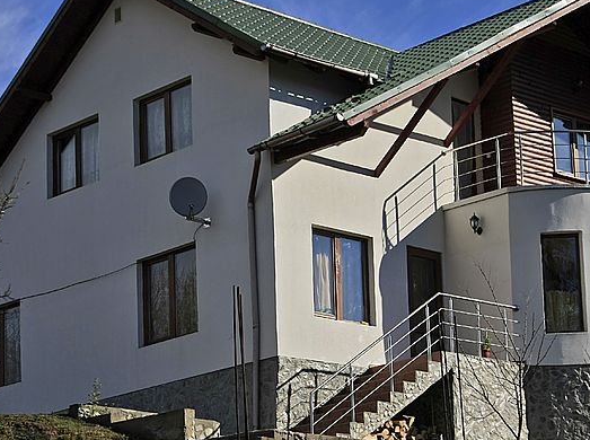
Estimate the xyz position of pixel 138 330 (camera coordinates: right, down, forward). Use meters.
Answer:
(-2.52, 1.76, 24.34)

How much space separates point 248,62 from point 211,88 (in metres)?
0.91

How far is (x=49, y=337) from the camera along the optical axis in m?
26.1

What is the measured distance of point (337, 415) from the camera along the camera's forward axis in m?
21.5

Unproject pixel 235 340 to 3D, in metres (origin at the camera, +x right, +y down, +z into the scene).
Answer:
(-0.84, 1.70, 21.41)

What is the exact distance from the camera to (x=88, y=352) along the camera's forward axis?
2527 centimetres

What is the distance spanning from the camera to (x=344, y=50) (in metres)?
25.5

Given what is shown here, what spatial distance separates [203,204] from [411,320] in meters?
3.84

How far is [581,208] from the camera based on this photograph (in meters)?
24.1

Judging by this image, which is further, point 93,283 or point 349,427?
point 93,283

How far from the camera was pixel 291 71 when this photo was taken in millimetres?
23479

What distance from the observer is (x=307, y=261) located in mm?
22741

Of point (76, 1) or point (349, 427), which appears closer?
point (349, 427)

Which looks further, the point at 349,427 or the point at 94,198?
the point at 94,198

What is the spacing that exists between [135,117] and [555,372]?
26.6ft

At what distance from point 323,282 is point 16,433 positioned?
531 centimetres

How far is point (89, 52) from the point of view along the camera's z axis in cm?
2674

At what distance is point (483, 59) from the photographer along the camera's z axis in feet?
82.7

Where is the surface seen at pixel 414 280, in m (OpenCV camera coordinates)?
(1.94, 0.98, 24.61)

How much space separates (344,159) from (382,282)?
2.01m

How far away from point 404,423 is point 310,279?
2.56m
